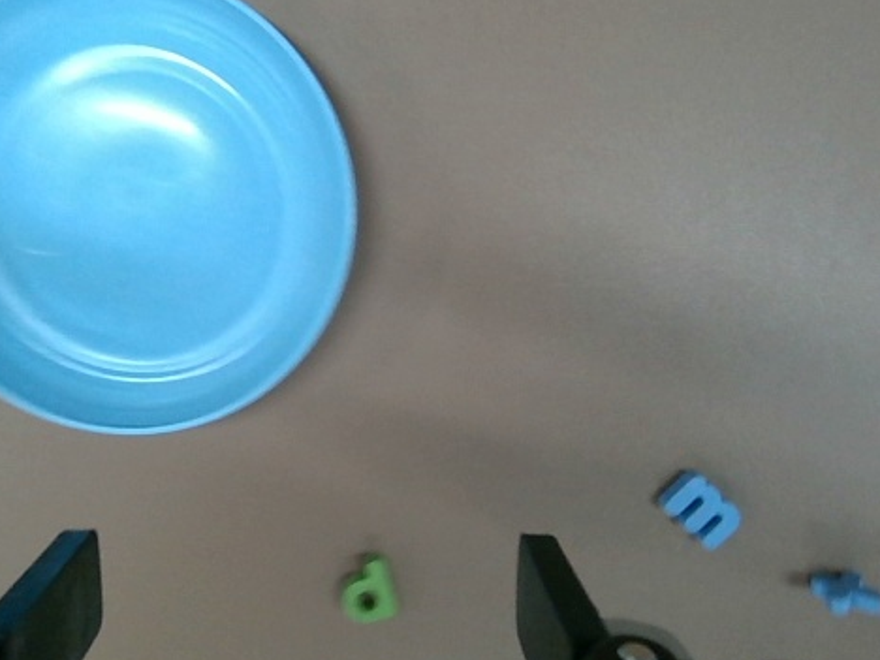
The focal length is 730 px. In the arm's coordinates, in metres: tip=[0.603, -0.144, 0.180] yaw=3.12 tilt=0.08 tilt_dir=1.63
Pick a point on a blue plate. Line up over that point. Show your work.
Blue plate: pixel (115, 190)
Going straight down, the gripper lands at: (329, 368)
Gap right in the image ≈ -0.093 m
Gap up in the image ≈ 0.084 m
Image right, in the arm's axes = (cos(yaw), sin(yaw)) = (cos(3.12), sin(3.12)) = (-1.000, 0.022)
Image up, in the arm's axes = (-sin(yaw), cos(yaw)) = (-0.022, -1.000)
Move = gap right × image right + gap up × image up = -0.093 × (-1.000, 0.022) + 0.084 × (-0.022, -1.000) = (0.091, -0.086) m
New position = tip + move = (0.603, -0.144) + (0.091, -0.086) = (0.694, -0.230) m
Length of the move = √(0.091² + (-0.086)²) = 0.125 m
Lined up before moving (within 0.02 m)? 0.125 ≥ 0.02, so no
